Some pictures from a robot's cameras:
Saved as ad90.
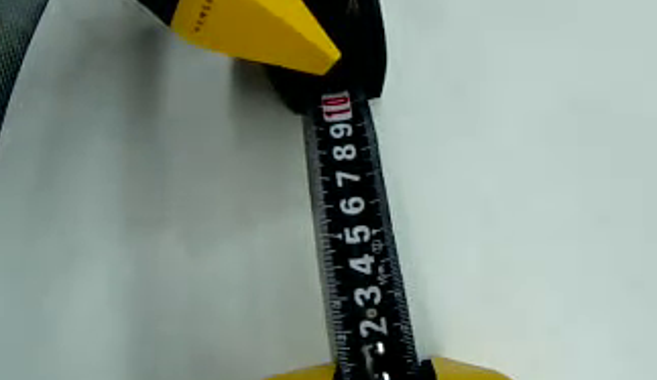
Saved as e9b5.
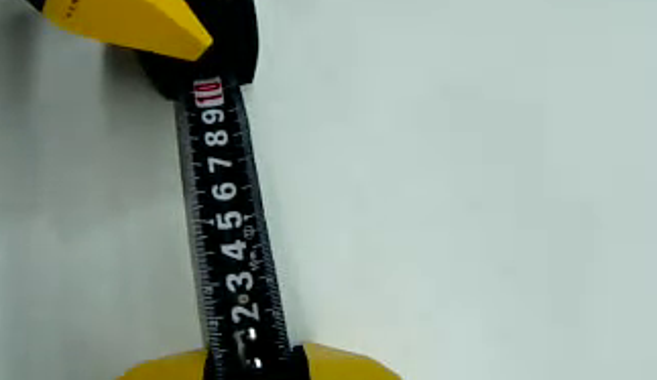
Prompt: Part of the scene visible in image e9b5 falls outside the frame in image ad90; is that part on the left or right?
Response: right

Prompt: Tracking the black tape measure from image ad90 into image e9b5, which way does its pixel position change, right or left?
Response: left

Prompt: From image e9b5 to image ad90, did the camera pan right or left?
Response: left

